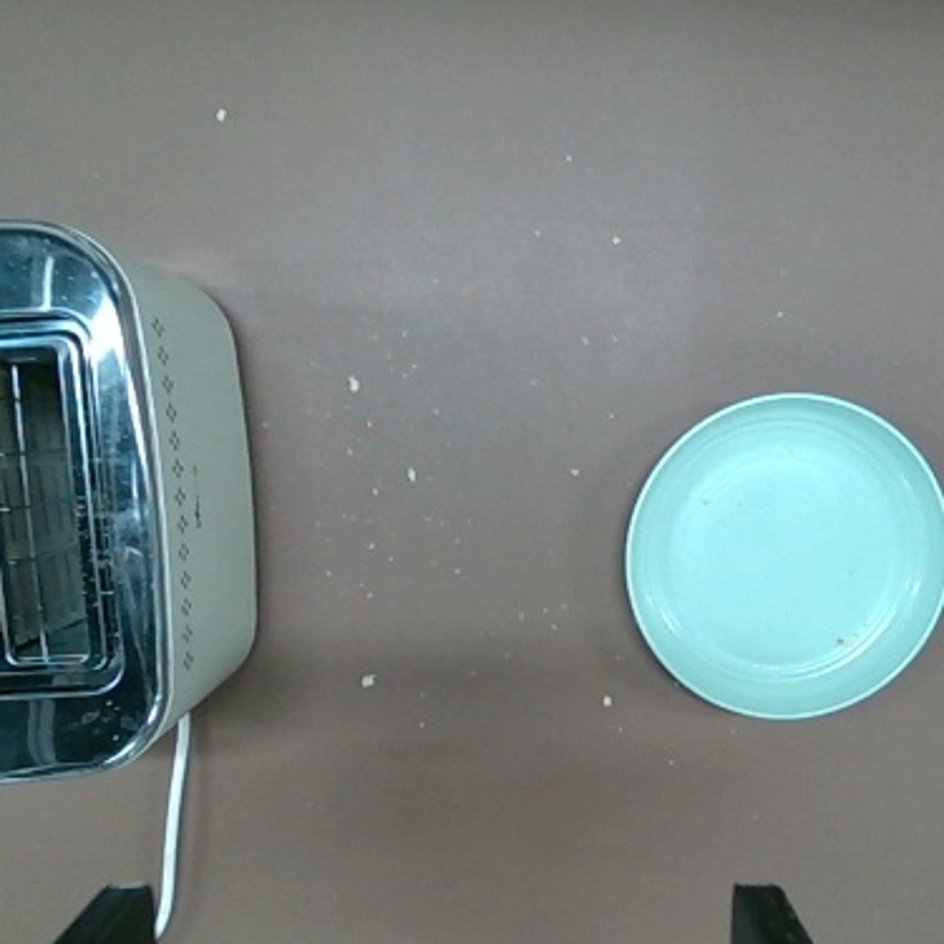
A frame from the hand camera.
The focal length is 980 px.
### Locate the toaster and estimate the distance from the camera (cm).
(13, 502), 44 cm

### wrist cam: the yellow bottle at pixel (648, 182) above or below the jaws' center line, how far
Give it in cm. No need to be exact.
yellow bottle not visible

